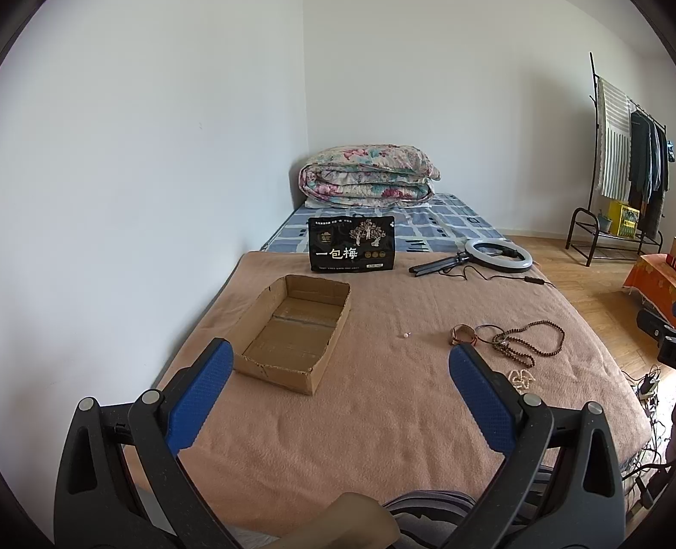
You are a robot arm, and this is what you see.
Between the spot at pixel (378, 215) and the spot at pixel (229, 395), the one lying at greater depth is the spot at pixel (378, 215).
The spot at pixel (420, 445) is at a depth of 29 centimetres.
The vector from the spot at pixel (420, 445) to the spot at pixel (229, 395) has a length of 30 centimetres.
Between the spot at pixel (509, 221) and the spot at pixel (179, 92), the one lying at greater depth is the spot at pixel (509, 221).
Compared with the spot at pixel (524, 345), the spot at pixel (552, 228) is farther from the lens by 128 centimetres.
